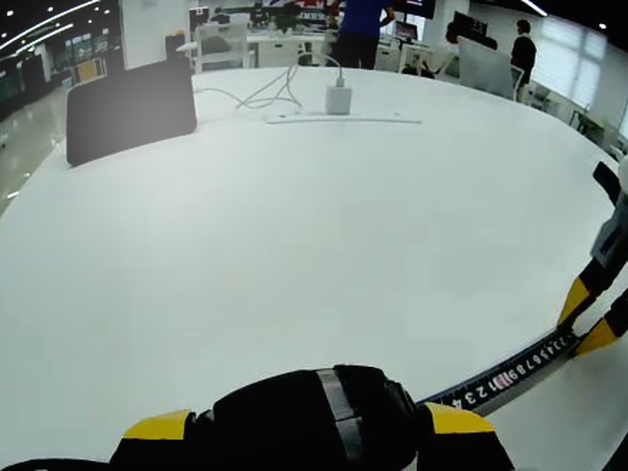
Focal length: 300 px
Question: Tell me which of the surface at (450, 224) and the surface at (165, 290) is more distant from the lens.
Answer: The surface at (450, 224) is further away.

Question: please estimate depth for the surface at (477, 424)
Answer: Close to 74 mm.

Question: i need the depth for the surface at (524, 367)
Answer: Looks like 158 mm.

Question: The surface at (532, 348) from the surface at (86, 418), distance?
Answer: About 311 mm apart.

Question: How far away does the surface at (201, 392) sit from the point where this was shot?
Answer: 152 mm, roughly.

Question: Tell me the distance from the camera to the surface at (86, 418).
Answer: It's about 123 mm away.

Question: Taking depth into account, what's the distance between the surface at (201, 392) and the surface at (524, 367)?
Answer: My estimate is 212 mm.

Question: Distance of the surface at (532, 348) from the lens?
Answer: Depth: 170 mm.

